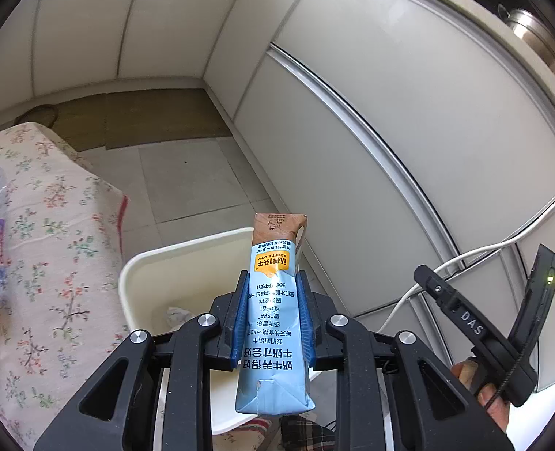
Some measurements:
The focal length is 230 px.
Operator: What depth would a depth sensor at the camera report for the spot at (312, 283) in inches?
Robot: 25.2 inches
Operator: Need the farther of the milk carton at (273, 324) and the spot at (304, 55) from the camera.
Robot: the spot at (304, 55)
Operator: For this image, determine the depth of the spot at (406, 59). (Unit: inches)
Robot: 10.7 inches
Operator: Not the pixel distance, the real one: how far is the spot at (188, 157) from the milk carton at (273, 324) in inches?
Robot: 27.6 inches
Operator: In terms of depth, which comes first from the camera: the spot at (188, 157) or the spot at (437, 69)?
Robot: the spot at (437, 69)
